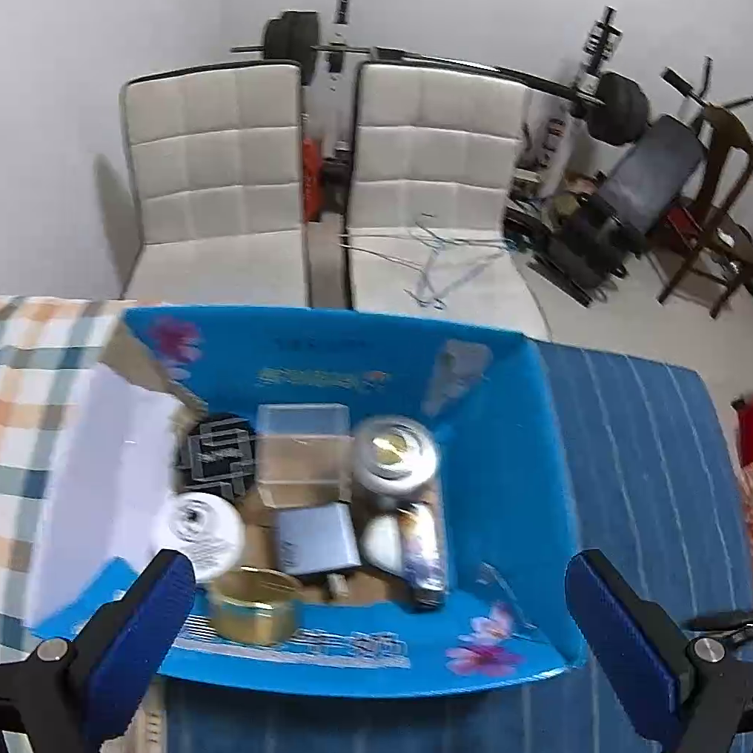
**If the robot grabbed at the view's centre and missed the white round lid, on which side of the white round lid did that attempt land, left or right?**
right

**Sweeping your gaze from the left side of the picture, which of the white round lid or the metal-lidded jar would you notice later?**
the metal-lidded jar

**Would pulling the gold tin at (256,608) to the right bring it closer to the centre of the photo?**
yes

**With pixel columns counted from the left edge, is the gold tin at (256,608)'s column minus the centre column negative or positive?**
negative

